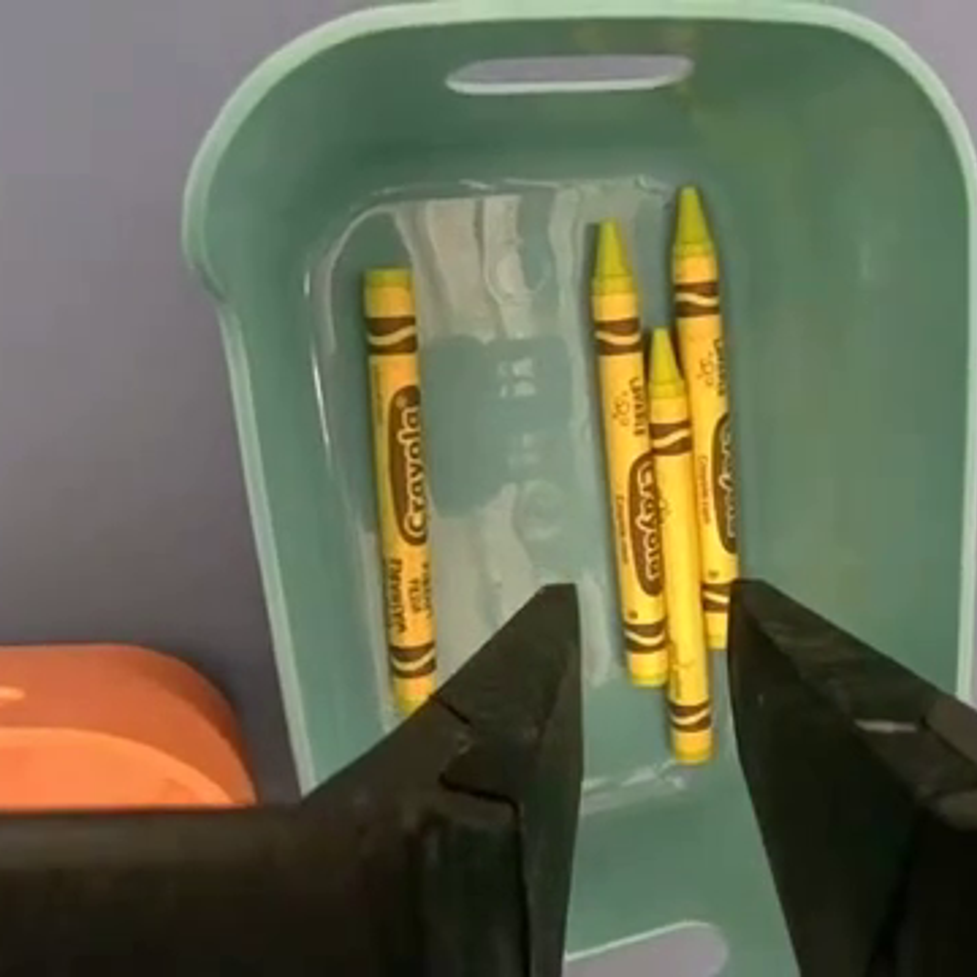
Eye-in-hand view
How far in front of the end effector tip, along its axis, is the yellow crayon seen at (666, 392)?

About 67 mm

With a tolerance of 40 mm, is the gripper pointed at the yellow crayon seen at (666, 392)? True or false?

True

